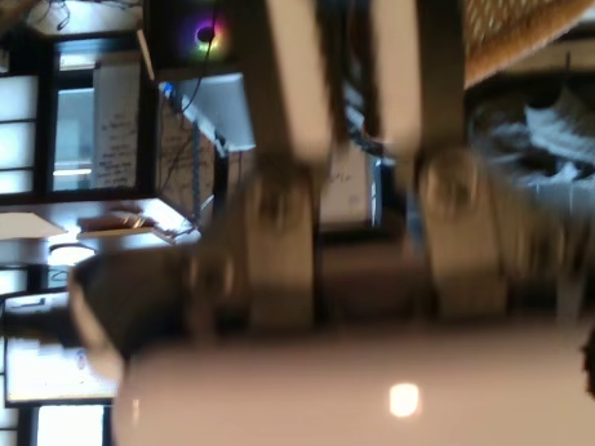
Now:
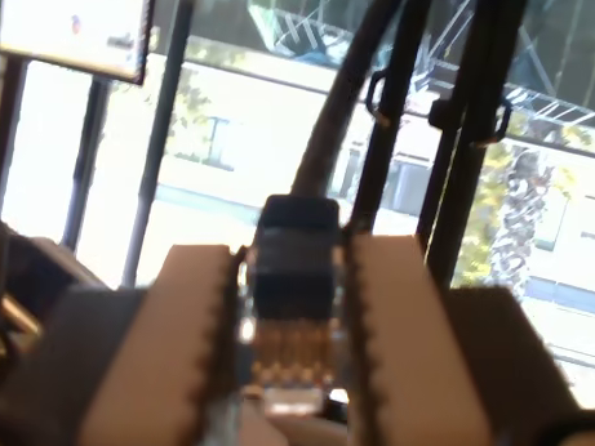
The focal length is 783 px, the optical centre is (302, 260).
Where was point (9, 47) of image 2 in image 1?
[19, 397]
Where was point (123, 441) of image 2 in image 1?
on the gripper
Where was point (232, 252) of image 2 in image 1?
moved
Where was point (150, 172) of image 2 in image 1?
out of view
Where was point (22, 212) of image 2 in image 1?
out of view
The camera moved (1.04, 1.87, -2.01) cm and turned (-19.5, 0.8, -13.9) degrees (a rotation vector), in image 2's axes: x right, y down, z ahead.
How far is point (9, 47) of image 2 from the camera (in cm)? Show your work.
Same point in image 1: (19, 397)
Lens distortion: small
Corrected for the turn = (19, 397) rotated by (19.5, -0.8, 13.9) degrees = (10, 55)
Parallax in y = 55 - 47 = 8 px, too small to triangulate
Depth ≈ 218.0 cm
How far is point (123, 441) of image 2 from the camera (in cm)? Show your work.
Same point in image 1: it moves with the camera, so can't triangulate
Depth ≈ 7.5 cm
